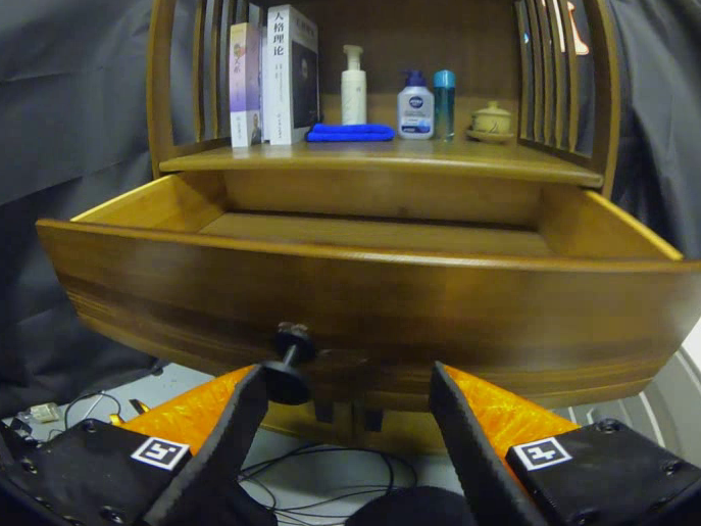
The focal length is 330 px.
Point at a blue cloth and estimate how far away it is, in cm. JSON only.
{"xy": [351, 133], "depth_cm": 49.9}
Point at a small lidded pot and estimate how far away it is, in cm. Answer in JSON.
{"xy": [492, 120], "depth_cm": 50.2}
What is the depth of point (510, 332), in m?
0.140
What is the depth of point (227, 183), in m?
0.506
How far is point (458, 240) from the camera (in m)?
0.423
